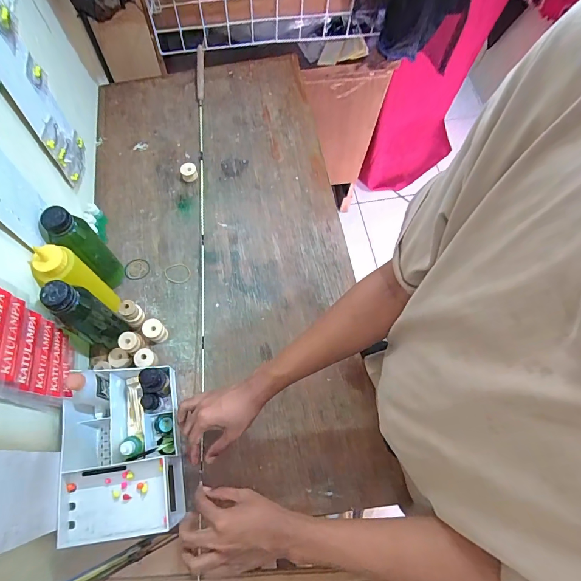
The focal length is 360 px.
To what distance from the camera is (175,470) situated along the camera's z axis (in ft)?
1.712

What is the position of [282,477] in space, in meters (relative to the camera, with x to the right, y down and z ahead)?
(-0.015, 0.287, 0.528)

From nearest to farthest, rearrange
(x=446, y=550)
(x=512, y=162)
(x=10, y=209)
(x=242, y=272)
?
(x=512, y=162) → (x=446, y=550) → (x=10, y=209) → (x=242, y=272)

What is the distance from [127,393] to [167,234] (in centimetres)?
32.0

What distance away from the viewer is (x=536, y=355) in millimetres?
237

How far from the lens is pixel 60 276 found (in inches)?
18.67

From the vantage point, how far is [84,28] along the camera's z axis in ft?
2.590

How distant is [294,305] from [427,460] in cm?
36.0

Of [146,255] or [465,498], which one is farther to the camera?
[146,255]

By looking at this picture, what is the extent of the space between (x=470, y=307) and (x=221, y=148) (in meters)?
0.683

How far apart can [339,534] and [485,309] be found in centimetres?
28.0

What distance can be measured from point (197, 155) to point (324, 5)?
513mm

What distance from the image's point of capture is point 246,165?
31.25 inches

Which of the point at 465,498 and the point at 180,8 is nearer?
the point at 465,498

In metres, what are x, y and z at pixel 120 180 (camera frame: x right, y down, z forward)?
(-0.370, -0.234, 0.745)

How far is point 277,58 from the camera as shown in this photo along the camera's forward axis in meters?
0.941

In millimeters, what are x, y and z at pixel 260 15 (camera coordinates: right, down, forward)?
(-84, -666, 921)

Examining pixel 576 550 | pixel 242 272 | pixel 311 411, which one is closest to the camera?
pixel 576 550

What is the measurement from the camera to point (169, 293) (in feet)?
2.139

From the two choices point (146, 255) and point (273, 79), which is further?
point (273, 79)

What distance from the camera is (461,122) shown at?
1.842m

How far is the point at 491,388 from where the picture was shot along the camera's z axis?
0.269 metres

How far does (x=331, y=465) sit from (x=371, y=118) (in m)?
1.079
